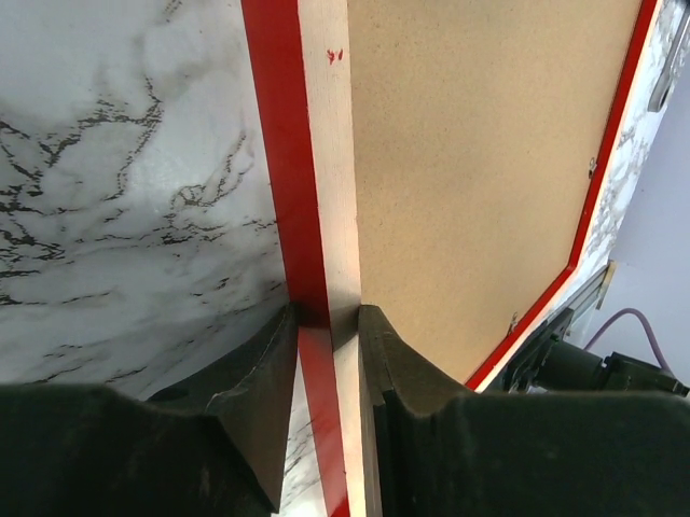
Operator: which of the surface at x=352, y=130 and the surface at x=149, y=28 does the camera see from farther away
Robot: The surface at x=352, y=130
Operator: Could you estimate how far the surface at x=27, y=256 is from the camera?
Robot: 3.4 inches
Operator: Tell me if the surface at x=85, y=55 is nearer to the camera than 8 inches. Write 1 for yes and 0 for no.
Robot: 1
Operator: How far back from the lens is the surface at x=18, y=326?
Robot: 3.5 inches
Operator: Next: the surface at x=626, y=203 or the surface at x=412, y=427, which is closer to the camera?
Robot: The surface at x=412, y=427
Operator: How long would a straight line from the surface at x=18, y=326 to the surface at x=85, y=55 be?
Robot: 2.3 inches
